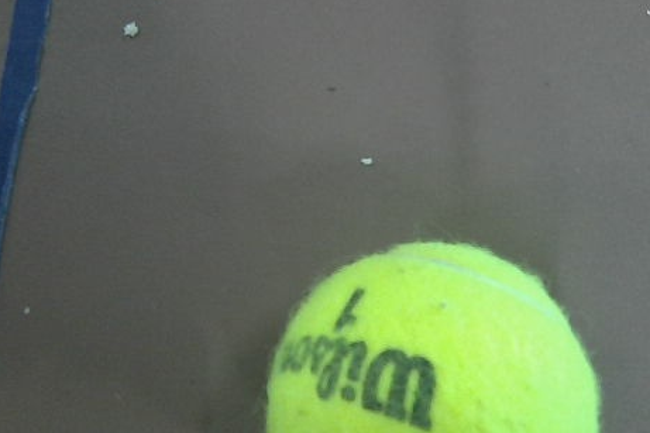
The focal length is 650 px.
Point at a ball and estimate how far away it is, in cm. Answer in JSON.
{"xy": [427, 349], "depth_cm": 11.8}
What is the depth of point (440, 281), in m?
0.126
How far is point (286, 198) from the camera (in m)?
0.177
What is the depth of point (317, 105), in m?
0.180
